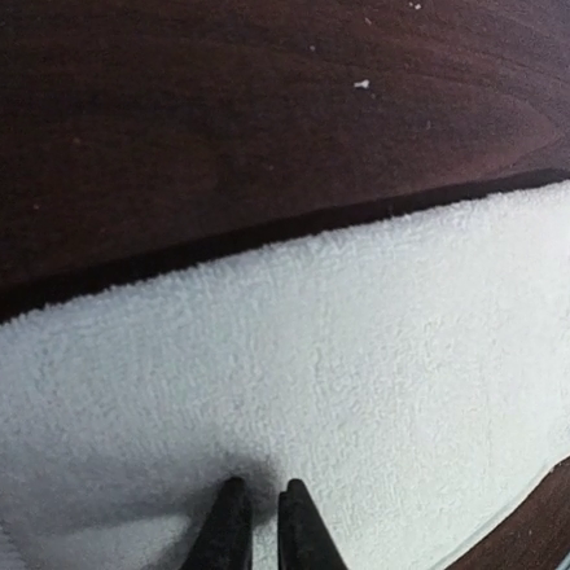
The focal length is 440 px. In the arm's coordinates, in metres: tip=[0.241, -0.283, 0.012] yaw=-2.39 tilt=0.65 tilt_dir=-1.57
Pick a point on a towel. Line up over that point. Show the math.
Towel: at (411, 365)
Going straight down, the gripper lands at: (261, 495)
Gap right in the picture ≈ 0.046 m
Gap up in the picture ≈ 0.028 m
Picture right, in the arm's axes = (cos(yaw), sin(yaw)) = (cos(-2.39), sin(-2.39)) = (-0.731, -0.683)
Picture up, in the arm's axes = (-sin(yaw), cos(yaw)) = (0.683, -0.731)
Move = gap right × picture right + gap up × picture up = 0.046 × (-0.731, -0.683) + 0.028 × (0.683, -0.731) = (-0.015, -0.052) m
Goal = tip + move = (0.241, -0.283) + (-0.015, -0.052) = (0.226, -0.335) m
Distance to move = √((-0.015)² + (-0.052)²) = 0.054 m
Lined up already (within 0.02 m)? 0.054 ≥ 0.02, so no
